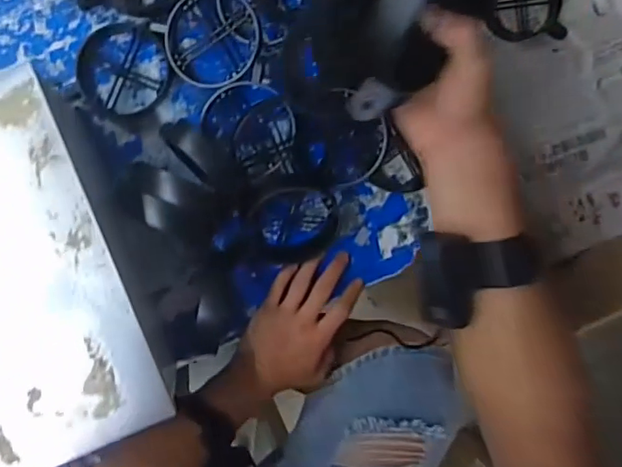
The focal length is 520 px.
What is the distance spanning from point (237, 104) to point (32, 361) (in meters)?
0.335

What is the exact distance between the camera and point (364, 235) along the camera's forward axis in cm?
59.7

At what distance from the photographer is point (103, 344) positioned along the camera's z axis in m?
0.382

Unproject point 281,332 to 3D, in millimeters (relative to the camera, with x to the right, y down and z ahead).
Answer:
(-36, 101, 545)

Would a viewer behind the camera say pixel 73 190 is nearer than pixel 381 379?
Yes

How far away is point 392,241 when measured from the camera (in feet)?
1.976

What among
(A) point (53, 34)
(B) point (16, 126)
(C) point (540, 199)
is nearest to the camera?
(B) point (16, 126)

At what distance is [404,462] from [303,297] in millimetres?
178

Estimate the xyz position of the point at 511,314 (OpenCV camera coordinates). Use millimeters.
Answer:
(134, 56, 409)

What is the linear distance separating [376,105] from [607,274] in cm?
50.1

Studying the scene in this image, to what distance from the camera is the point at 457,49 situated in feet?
1.169

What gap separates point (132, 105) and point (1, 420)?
1.088 feet

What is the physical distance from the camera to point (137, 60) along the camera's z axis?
1.730 feet

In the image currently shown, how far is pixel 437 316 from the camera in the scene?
41.6 cm

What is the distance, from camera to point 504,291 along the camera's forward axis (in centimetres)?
40.9

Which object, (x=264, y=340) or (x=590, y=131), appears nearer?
(x=264, y=340)

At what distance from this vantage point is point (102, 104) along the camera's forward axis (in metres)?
0.524

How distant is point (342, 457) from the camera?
0.536 meters

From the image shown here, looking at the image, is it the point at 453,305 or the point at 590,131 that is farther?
the point at 590,131

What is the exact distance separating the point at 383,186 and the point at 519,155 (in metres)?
0.319

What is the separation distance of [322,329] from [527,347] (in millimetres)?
203

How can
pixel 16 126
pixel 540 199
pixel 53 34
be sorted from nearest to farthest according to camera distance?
1. pixel 16 126
2. pixel 53 34
3. pixel 540 199

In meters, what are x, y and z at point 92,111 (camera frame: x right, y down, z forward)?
(-0.240, -0.134, 0.523)
